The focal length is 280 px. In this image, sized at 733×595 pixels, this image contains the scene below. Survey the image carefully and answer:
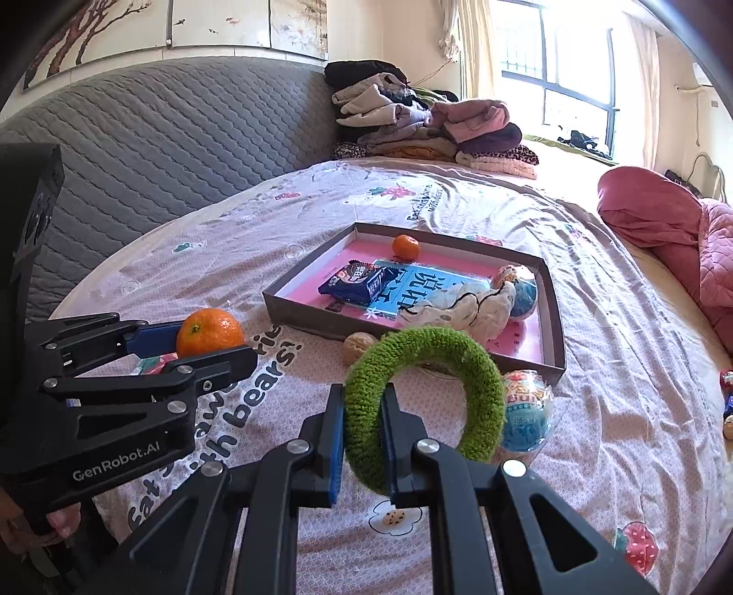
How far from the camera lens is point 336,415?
93 millimetres

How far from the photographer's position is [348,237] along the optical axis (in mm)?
428

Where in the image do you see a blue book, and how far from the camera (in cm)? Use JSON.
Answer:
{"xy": [412, 284], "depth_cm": 33.6}

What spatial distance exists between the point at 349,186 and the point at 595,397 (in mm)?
696

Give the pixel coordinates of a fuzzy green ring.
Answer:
(426, 389)

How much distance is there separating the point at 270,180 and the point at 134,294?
700mm

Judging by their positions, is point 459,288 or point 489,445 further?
point 459,288

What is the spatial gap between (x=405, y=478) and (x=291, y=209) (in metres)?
0.605

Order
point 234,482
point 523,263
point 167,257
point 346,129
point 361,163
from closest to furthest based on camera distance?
1. point 234,482
2. point 523,263
3. point 167,257
4. point 361,163
5. point 346,129

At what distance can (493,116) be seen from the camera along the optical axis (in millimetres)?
850

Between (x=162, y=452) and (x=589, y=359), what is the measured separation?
341 mm

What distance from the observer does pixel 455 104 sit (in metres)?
0.910

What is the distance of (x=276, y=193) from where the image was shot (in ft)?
2.218

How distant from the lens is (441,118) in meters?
1.002

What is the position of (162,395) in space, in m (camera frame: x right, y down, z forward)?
(-0.076, 0.029, 0.084)

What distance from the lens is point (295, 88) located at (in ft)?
2.988

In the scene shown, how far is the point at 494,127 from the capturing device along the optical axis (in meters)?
0.873

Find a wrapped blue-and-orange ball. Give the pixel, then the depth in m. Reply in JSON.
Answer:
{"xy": [527, 410], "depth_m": 0.146}

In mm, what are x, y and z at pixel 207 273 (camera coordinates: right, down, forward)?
(-241, -73, 383)

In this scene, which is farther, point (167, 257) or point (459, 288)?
point (167, 257)
